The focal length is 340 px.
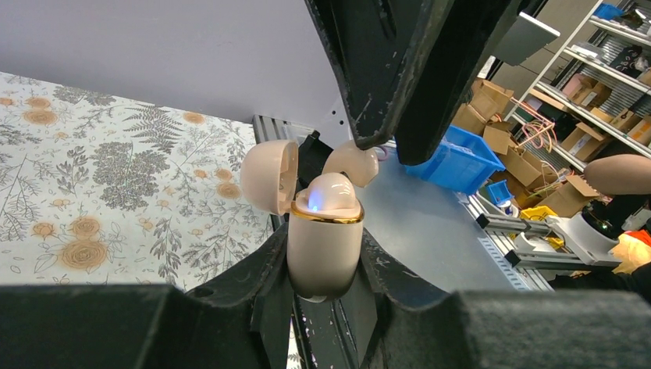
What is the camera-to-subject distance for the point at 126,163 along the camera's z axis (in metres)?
0.51

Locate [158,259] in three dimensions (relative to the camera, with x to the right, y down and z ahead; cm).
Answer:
(-20.5, 9.2, 40.8)

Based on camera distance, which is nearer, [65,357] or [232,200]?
[65,357]

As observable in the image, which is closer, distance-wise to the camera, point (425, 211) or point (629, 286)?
point (425, 211)

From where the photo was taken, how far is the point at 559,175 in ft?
10.90

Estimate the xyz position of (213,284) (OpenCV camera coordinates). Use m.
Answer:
(-0.027, 0.024, 0.080)

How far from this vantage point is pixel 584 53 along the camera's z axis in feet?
11.30

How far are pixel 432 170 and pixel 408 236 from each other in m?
0.26

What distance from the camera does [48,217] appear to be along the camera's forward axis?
39.4 cm

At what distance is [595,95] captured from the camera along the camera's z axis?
11.310 ft

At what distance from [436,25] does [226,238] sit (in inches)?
16.78

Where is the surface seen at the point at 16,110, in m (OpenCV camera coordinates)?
(-0.466, -0.111, 0.505)

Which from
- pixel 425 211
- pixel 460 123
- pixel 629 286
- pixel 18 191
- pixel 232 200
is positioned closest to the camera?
pixel 18 191

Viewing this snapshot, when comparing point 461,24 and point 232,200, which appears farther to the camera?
point 232,200

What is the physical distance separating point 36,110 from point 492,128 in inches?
128.03

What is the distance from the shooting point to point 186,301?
0.130 ft

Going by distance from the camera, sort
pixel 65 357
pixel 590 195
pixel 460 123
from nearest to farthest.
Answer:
1. pixel 65 357
2. pixel 590 195
3. pixel 460 123

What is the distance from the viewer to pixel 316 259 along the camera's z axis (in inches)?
3.59

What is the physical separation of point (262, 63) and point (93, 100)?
1.060 ft

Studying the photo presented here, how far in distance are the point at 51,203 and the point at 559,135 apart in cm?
447.6

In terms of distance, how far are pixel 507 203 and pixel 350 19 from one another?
116.08 inches

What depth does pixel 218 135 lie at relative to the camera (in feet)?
2.17

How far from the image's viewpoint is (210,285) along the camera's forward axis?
0.08 meters
